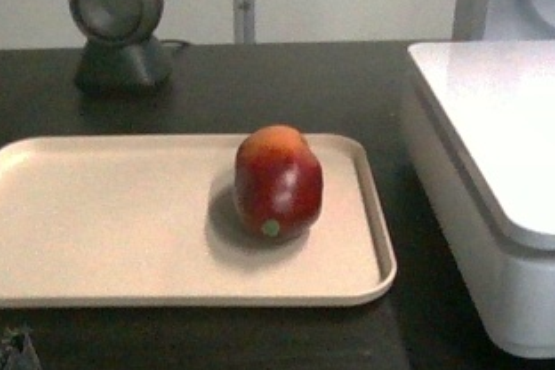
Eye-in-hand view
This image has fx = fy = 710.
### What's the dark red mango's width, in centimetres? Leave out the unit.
5.9

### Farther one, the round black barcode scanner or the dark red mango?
round black barcode scanner

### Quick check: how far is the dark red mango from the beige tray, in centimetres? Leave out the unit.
14.1

